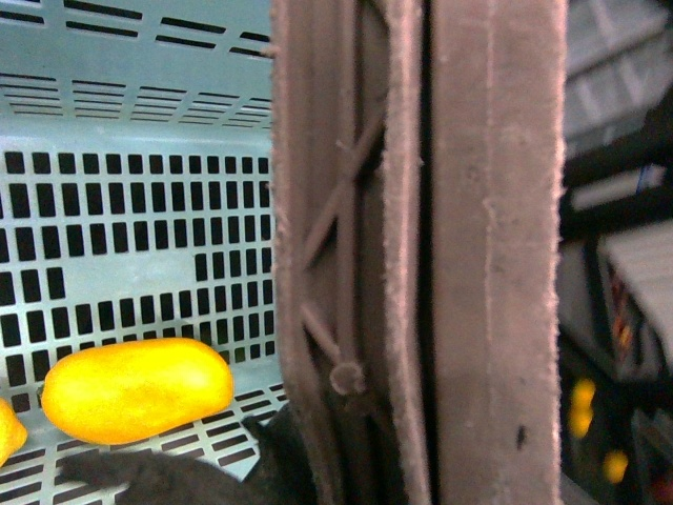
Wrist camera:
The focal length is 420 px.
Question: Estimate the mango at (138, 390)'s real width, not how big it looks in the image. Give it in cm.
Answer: 6.1

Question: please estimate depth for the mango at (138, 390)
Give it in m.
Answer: 0.256

